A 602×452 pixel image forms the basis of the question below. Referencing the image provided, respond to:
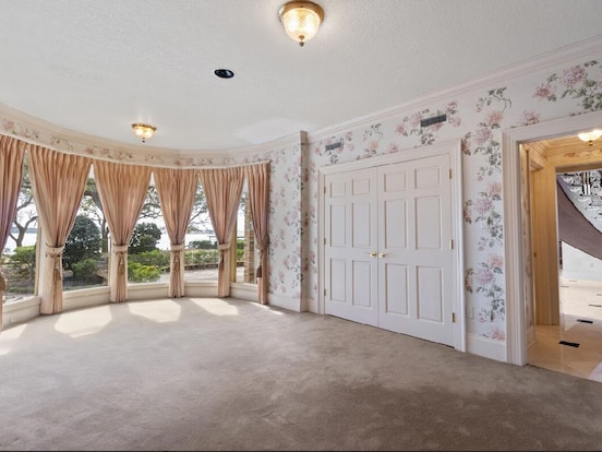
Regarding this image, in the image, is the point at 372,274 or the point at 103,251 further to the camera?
the point at 103,251

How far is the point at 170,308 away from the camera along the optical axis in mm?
5142

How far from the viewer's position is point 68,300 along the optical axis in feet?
16.8

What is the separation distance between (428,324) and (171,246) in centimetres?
441

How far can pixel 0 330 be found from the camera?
3.98 metres

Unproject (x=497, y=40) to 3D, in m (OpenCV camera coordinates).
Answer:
(1.53, -1.43, 2.52)

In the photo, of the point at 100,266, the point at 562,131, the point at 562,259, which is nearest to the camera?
the point at 562,131

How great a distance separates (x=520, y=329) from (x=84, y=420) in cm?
339

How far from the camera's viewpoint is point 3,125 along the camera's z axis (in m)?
4.13

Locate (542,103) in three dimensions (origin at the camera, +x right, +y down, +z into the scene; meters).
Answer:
(2.10, -1.06, 2.80)

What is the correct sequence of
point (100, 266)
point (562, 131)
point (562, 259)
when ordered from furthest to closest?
point (562, 259)
point (100, 266)
point (562, 131)

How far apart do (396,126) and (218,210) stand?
3409 mm

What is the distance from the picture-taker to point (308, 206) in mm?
4976

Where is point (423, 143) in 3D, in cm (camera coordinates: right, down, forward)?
(136, -91, 363)

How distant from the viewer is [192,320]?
4.43 m

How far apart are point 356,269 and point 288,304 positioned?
4.32 feet

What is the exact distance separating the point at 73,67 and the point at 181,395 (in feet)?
9.55

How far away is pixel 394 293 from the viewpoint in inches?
153

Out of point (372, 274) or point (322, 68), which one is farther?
point (372, 274)

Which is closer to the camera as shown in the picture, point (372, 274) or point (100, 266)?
point (372, 274)

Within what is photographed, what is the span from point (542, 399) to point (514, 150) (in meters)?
2.03

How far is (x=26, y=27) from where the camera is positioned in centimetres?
249

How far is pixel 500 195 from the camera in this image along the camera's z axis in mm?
3009
